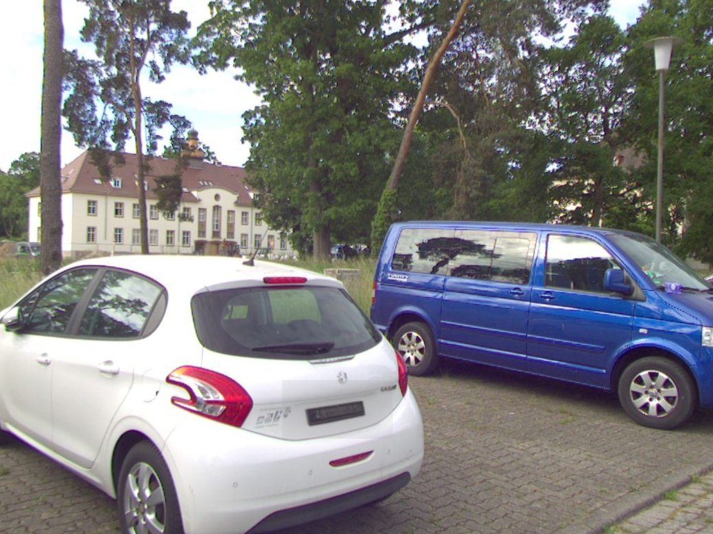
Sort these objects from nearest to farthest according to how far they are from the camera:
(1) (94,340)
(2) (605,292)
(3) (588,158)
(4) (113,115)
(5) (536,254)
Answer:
(1) (94,340) → (2) (605,292) → (5) (536,254) → (3) (588,158) → (4) (113,115)

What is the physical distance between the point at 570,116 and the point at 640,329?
144 ft

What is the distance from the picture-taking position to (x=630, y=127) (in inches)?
1956

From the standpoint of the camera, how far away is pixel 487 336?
8091 mm

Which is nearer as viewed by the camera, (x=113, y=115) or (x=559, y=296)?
(x=559, y=296)

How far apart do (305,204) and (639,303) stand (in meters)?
35.4

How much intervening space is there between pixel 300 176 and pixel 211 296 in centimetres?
3980

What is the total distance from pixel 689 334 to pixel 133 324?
17.3 feet

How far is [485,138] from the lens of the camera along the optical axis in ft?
121

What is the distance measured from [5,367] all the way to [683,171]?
4860cm

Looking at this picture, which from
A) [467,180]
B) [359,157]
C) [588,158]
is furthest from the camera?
[588,158]

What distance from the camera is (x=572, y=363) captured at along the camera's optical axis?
7.41 m

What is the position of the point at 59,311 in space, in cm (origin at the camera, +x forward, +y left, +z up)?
(440, 196, -28)

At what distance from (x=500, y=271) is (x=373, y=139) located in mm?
30619

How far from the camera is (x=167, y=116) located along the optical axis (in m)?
48.7

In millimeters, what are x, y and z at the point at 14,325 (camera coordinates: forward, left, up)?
(4580, 2355, -389)

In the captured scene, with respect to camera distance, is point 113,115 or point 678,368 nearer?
point 678,368

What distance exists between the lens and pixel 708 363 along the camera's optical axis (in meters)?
6.54

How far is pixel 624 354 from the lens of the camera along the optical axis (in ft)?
23.3

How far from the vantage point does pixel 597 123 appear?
152ft

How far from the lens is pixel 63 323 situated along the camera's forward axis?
14.0 feet

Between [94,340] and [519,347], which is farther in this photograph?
[519,347]

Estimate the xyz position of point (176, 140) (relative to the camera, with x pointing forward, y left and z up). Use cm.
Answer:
(4958, 1329, 893)
